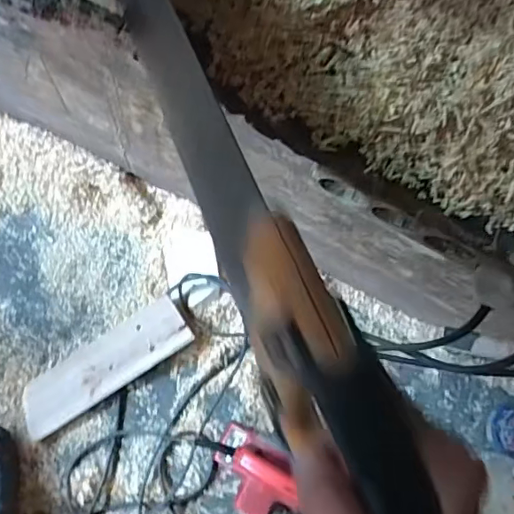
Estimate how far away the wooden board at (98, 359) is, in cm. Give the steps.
Edges: (24, 417), (182, 315)
Actual size ≈ 35.4 cm
Apparent size = √((182 - 24)² + (417 - 315)²) = 188 px
Focal length ≈ 520 px
Depth = focal length × actual size / apparent size = 520 × 35.4 / 188 = 97.9 cm
